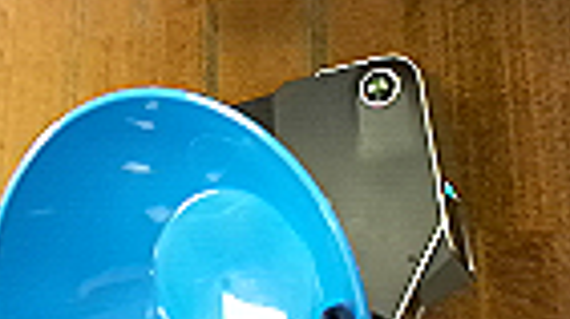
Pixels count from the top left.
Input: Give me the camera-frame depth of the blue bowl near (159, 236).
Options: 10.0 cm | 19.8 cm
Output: 19.8 cm
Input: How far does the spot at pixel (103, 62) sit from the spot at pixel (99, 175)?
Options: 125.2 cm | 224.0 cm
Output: 125.2 cm
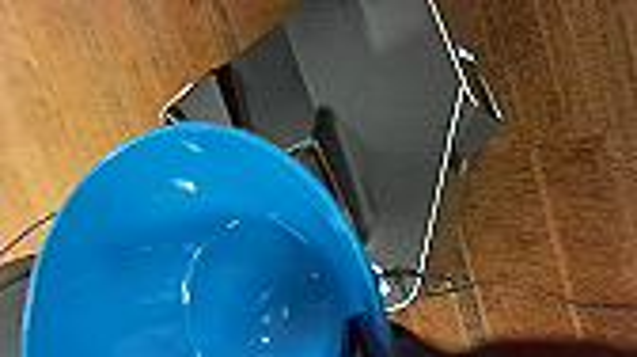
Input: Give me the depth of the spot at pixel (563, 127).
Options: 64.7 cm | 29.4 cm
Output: 64.7 cm
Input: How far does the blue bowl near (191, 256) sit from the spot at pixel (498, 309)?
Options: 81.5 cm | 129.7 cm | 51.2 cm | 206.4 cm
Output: 81.5 cm
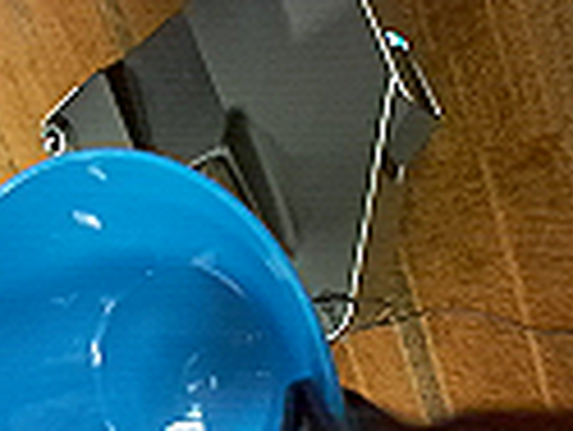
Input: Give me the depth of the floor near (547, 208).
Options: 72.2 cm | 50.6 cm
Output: 72.2 cm
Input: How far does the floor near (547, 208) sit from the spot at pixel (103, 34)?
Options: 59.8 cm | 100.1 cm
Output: 100.1 cm
